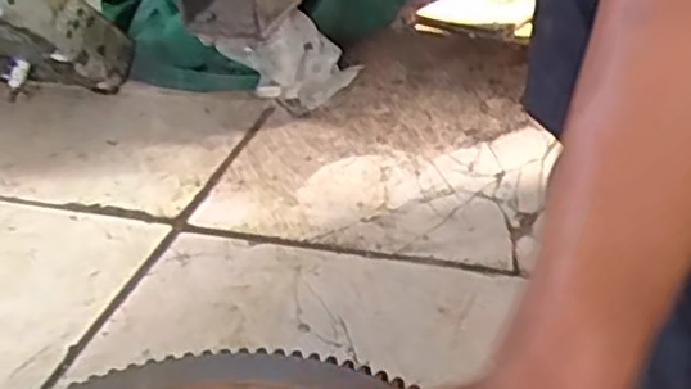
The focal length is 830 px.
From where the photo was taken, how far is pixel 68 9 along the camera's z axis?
656 millimetres

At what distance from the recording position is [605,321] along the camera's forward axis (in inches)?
10.90

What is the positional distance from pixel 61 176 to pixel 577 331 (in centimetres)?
47.5

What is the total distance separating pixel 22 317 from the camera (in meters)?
0.522

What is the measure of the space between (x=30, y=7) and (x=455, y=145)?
13.06 inches

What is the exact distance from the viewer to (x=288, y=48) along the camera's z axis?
64.5cm

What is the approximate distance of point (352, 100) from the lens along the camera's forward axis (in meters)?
0.718

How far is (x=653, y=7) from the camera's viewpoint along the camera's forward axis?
0.995ft

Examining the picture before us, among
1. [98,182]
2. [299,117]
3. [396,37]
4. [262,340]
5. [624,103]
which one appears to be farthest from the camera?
[396,37]

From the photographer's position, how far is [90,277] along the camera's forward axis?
552 millimetres

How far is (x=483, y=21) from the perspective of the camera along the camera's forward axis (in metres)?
0.823

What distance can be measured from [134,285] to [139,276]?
11mm

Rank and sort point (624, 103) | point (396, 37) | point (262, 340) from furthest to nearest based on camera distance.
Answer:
point (396, 37), point (262, 340), point (624, 103)

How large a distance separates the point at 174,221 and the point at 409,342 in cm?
20.7

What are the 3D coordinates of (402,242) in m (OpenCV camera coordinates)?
(0.039, 0.032, 0.558)

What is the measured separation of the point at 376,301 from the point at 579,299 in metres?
0.239

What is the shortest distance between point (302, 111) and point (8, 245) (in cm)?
24.6

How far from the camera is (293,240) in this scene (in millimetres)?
571

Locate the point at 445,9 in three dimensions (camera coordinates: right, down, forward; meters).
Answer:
(0.103, -0.191, 0.841)

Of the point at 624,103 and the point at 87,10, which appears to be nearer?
the point at 624,103

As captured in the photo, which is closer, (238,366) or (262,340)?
(238,366)

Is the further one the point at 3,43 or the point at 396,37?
the point at 396,37

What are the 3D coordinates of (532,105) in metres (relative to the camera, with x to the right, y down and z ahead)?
(0.098, -0.047, 0.428)
